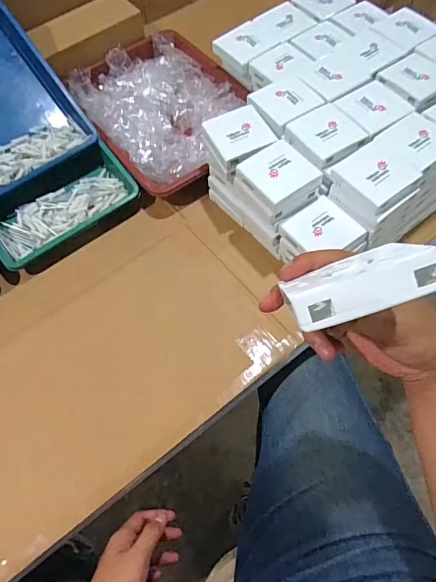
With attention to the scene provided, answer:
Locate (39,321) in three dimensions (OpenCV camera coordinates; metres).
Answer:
(-0.261, 0.045, 0.624)

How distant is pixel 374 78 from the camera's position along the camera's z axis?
2.141ft

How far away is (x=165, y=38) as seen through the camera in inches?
33.73

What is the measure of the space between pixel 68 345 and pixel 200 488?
75.7cm

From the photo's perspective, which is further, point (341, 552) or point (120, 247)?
point (120, 247)

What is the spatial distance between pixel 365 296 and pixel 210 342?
0.393 m

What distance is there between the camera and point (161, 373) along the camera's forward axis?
58.5 cm

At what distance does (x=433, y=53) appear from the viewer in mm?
668

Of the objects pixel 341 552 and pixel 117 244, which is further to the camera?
pixel 117 244

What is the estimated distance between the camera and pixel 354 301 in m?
0.230

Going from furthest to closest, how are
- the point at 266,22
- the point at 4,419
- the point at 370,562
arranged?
1. the point at 266,22
2. the point at 4,419
3. the point at 370,562

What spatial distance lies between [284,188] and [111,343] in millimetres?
323

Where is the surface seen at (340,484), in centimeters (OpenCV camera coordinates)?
(13.8, 21.7, 47.7)

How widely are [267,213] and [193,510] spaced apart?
3.045 ft

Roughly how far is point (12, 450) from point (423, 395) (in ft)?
1.606

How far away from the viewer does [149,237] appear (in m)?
0.690

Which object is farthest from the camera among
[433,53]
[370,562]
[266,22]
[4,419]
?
[266,22]

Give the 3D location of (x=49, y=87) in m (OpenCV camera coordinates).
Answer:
(-0.286, -0.347, 0.725)

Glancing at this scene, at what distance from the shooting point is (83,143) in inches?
28.02

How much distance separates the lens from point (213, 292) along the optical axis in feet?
2.089

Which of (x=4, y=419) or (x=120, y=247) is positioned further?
(x=120, y=247)

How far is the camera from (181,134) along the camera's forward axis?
2.543ft

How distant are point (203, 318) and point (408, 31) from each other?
576 mm
